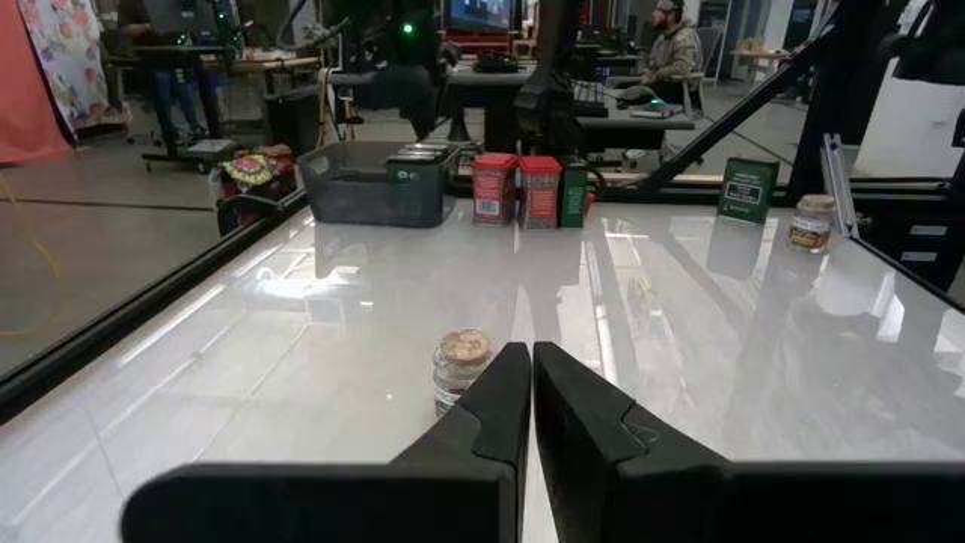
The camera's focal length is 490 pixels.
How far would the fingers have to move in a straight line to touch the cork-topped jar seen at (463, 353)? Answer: Approx. 17.6 centimetres
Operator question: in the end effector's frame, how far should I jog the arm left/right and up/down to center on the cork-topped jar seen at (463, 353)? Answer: 2.4 centimetres to the left / 8.3 centimetres down
